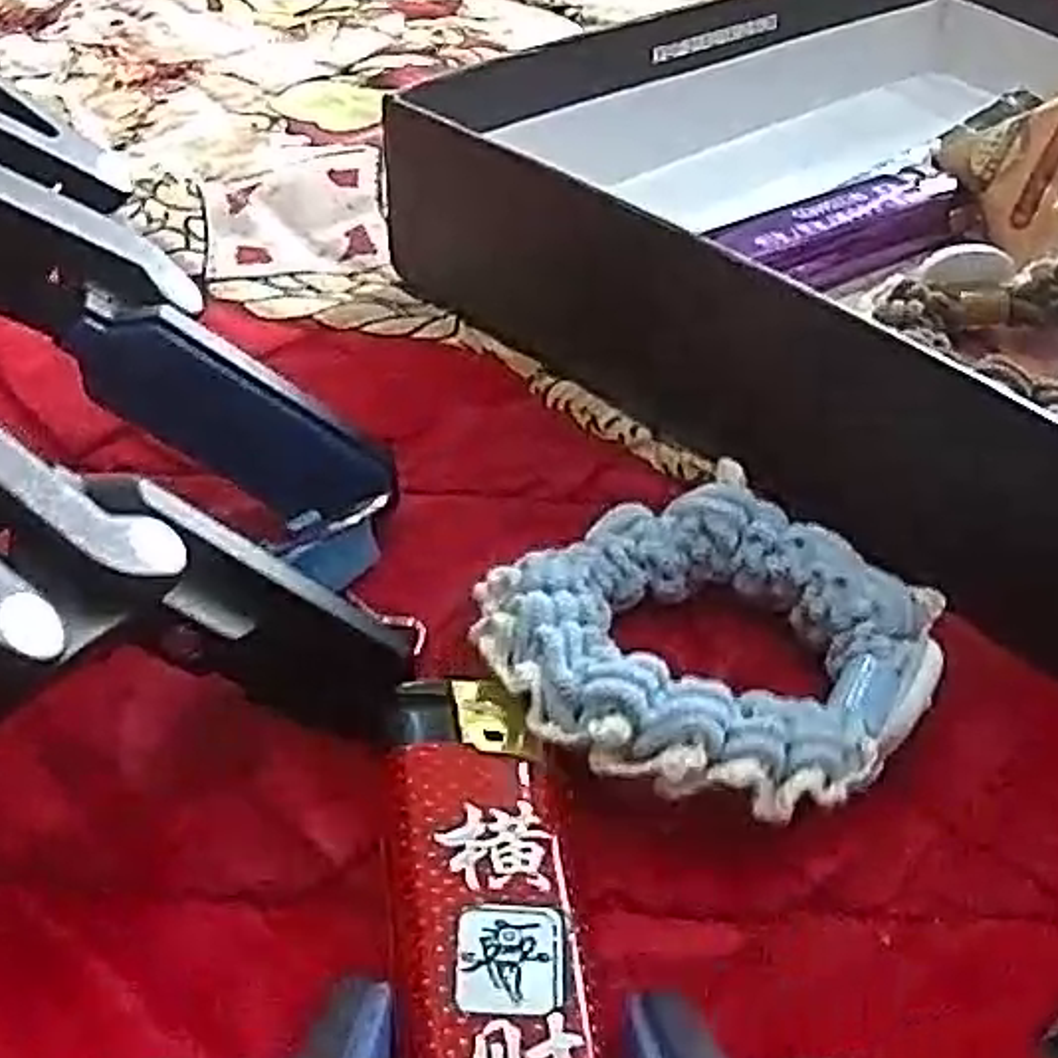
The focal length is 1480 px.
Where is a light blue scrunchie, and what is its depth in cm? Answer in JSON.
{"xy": [648, 722], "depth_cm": 18.9}
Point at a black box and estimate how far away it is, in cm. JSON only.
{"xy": [549, 185], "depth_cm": 25.4}
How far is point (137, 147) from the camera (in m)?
0.35
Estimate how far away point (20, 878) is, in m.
0.19
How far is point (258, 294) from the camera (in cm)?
29.8
